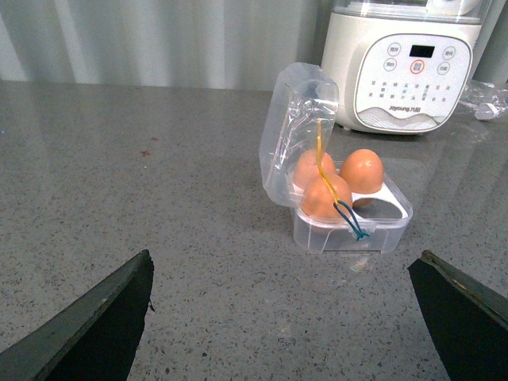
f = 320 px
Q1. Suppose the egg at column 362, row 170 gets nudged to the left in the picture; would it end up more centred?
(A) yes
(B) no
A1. A

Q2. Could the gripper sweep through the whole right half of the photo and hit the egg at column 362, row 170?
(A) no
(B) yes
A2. B

